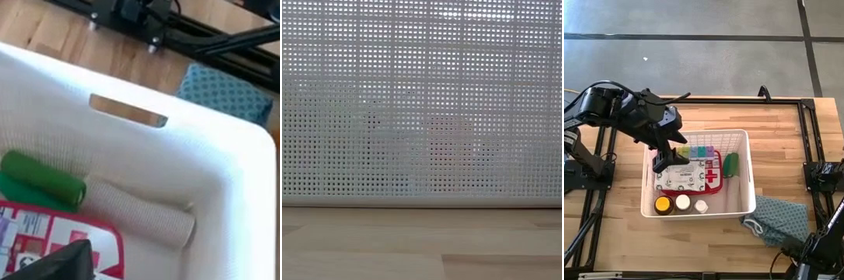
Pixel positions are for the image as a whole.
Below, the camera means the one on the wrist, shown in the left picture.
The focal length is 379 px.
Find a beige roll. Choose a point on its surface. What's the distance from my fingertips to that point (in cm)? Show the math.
Where the fingertips would meet: at (219, 263), depth ≈ 11.0 cm
Beige roll: at (141, 211), depth ≈ 49.7 cm
Forward = object depth - fingertip depth = 49.7 - 11.0 = 38.7 cm
Right of the fingertips ≈ -6.6 cm
Down from the fingertips ≈ 0.0 cm
Straight-line distance = √(forward² + right² + down²) = √(38.7² + (-6.6)² + 0.0²) = 39.3 cm
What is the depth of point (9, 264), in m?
0.369
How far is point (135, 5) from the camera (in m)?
0.610
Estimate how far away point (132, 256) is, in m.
0.504
